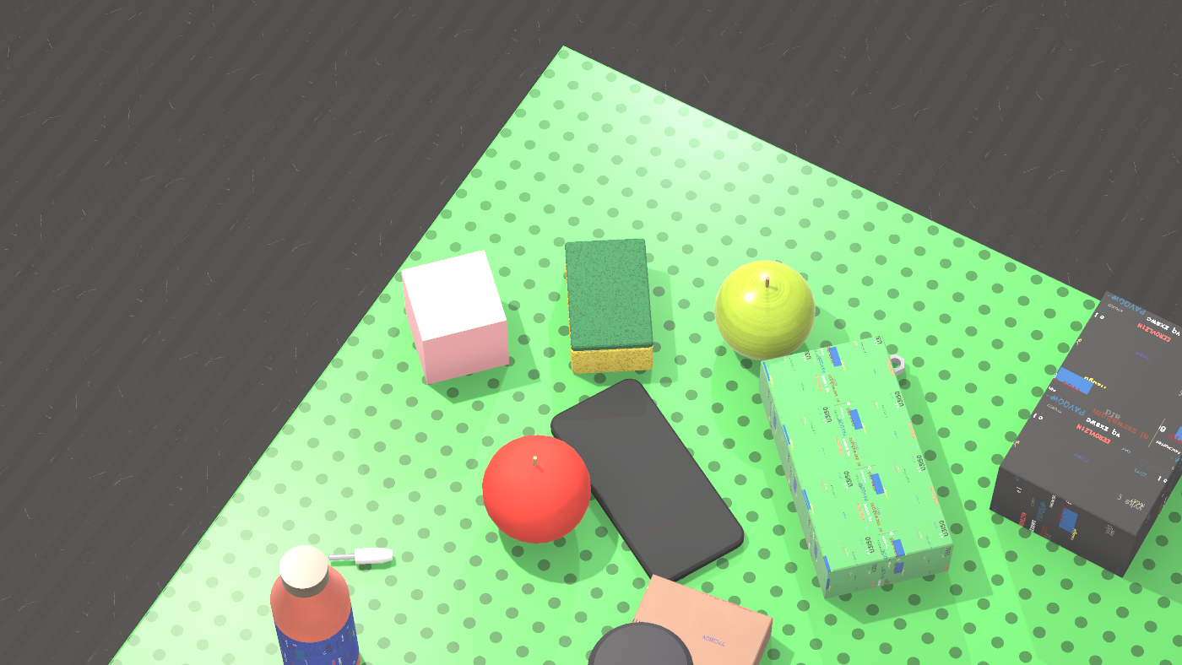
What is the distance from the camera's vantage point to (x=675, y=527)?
2014 mm

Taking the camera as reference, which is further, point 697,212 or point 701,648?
point 697,212

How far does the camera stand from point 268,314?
9.514 feet

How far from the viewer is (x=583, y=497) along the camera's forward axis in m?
1.98

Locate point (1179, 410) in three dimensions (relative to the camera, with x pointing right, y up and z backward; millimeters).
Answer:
(393, -52, -1996)

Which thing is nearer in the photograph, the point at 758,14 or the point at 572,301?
the point at 572,301

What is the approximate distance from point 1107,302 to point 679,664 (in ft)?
1.39

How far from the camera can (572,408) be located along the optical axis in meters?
2.06

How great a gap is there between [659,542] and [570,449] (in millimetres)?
89

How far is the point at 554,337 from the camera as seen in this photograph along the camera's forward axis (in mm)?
2101

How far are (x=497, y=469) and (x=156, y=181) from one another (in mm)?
1095

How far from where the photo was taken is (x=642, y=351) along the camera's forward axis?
206.3 centimetres

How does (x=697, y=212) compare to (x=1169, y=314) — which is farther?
(x=1169, y=314)

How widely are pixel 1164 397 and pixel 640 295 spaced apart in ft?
1.20

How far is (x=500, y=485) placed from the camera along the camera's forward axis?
6.478 ft

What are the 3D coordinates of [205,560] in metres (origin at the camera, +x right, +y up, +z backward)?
(-0.260, -0.154, -2.013)

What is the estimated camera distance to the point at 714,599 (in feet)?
6.45
